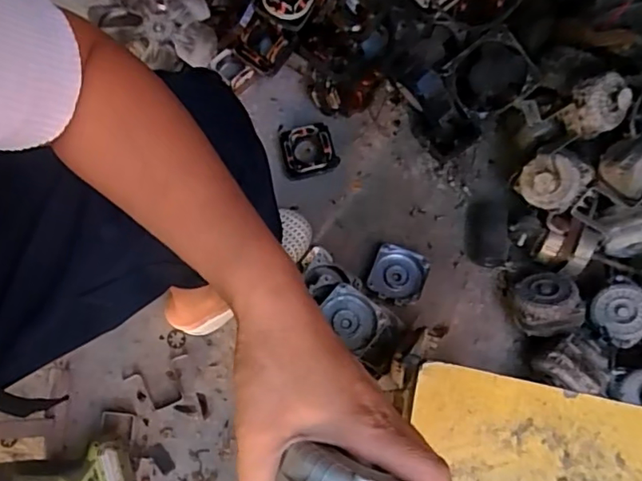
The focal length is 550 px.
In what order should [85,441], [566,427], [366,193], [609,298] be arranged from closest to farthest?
[566,427]
[85,441]
[609,298]
[366,193]

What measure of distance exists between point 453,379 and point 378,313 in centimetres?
33.4

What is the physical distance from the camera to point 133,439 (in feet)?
2.463

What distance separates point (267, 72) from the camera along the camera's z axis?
2.952 ft

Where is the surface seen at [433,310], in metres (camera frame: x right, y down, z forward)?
(0.166, 0.112, 0.865)

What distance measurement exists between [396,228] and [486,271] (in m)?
0.153

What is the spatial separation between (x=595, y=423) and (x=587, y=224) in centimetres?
51.4

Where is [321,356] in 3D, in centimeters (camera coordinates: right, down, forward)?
(-0.1, 6.1, 28.1)

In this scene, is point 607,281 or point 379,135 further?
point 379,135

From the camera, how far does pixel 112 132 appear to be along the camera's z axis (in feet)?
1.014

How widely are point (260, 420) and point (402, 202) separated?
70.0 cm

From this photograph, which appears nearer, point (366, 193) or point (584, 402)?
point (584, 402)

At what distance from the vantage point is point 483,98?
3.028 ft

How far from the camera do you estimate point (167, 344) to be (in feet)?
2.666

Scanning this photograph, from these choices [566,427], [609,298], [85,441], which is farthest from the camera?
[609,298]

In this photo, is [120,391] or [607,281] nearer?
[120,391]

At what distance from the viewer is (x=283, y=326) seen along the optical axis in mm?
281

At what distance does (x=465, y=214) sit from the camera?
930 mm

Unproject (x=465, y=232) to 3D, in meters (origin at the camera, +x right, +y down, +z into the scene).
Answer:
(0.222, -0.007, 0.920)

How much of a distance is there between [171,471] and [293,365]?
0.585m

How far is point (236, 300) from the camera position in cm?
28.8

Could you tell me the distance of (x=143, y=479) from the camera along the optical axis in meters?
0.735

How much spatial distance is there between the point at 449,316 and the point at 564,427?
1.543 ft
